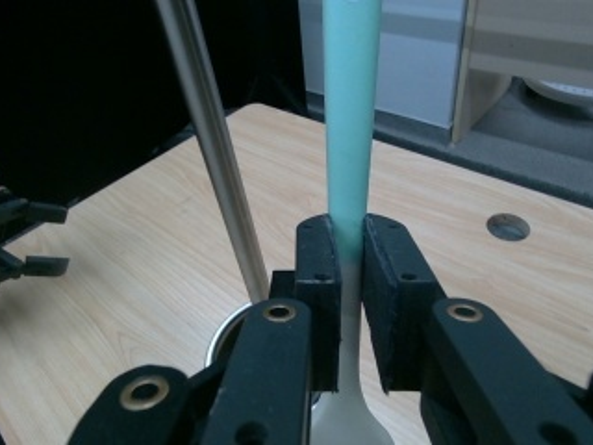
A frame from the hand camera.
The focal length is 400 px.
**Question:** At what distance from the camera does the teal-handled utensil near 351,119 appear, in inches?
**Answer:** approx. 3.3 in

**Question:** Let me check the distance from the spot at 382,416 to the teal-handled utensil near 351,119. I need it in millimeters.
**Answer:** approx. 327 mm

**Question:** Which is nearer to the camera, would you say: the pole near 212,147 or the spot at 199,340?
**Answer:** the pole near 212,147

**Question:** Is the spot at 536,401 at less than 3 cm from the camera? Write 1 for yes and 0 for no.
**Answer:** 0

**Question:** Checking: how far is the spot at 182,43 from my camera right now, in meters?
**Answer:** approx. 0.194 m

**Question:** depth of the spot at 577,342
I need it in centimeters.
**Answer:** approx. 36.4 cm

